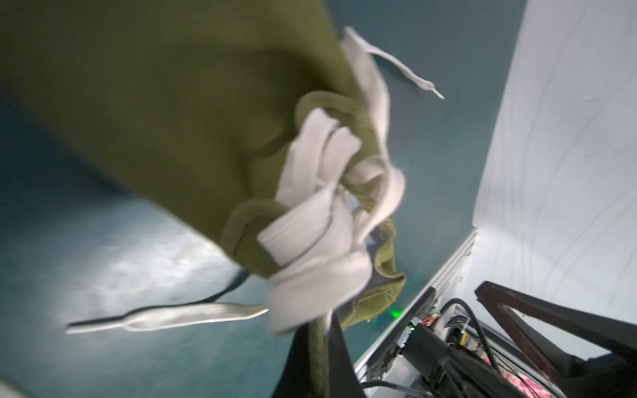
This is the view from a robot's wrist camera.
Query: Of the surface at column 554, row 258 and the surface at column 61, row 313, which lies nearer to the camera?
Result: surface at column 61, row 313
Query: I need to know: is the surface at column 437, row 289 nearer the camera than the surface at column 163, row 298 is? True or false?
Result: false
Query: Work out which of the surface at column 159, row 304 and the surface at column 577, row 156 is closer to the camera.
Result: surface at column 159, row 304
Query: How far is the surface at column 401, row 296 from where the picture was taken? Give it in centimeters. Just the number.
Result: 34.8
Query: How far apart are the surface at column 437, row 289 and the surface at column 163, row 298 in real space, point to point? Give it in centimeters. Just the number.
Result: 49.8
